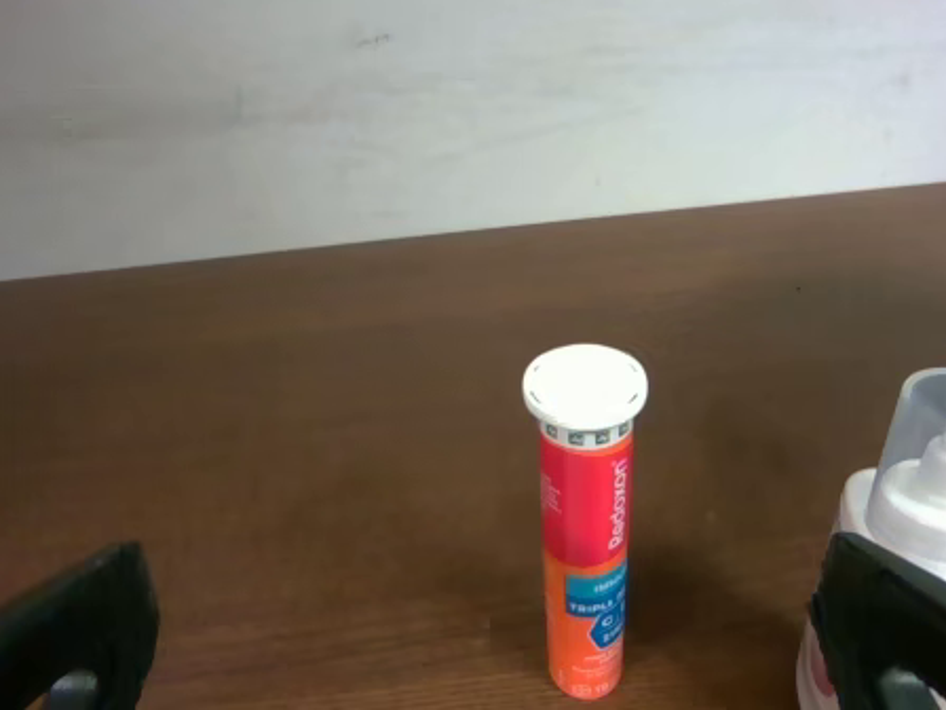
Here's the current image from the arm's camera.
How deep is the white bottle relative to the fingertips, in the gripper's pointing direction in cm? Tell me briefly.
7.5 centimeters in the pointing direction.
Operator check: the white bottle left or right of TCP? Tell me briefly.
It's right for the white bottle.
